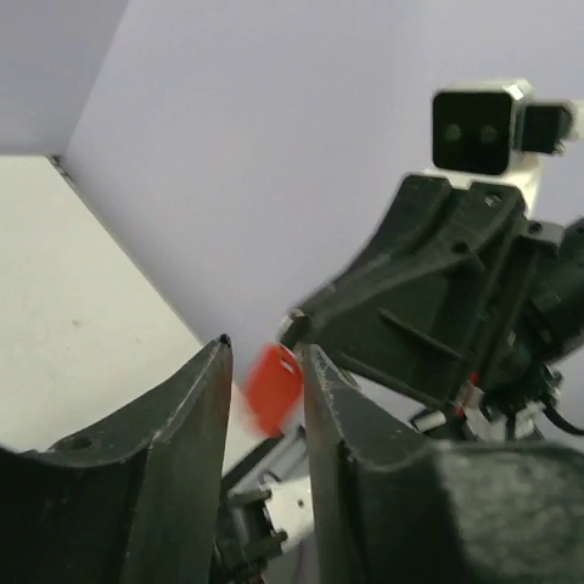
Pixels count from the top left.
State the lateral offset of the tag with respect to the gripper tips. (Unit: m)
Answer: 0.003 m to the right.
